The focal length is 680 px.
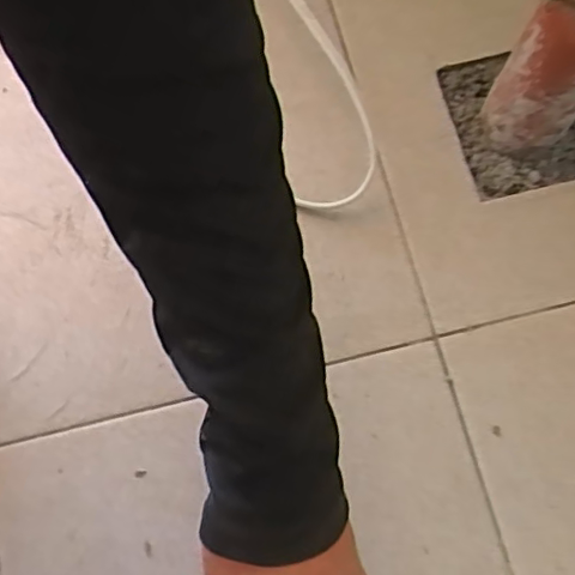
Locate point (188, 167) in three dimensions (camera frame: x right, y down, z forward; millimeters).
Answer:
(-35, -42, 241)

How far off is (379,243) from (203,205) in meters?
0.234

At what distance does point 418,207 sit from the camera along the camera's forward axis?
469 millimetres

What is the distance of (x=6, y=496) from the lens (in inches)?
16.06

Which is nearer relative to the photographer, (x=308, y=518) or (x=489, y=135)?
(x=308, y=518)

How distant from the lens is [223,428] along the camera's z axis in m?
0.275

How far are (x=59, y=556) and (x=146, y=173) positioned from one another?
0.895ft

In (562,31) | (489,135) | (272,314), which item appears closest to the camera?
(272,314)

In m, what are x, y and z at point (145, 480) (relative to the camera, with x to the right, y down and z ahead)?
(-0.089, 0.121, 0.416)

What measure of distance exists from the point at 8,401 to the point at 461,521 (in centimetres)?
29.4

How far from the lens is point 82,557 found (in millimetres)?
399

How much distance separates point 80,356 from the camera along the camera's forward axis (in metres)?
0.433

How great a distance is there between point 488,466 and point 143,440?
21.7 cm

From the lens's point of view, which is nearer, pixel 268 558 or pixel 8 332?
pixel 268 558

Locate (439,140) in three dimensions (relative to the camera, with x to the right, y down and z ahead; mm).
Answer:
(103, -100, 482)

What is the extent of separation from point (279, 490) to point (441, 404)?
191 mm

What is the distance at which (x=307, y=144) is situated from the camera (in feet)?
1.559

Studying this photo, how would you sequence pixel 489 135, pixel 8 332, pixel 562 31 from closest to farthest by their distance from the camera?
pixel 562 31 → pixel 8 332 → pixel 489 135

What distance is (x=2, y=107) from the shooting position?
479 millimetres

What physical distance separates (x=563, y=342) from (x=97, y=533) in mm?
319

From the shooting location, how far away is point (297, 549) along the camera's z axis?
283mm

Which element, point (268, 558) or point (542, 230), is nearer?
point (268, 558)

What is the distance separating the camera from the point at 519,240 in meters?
0.467
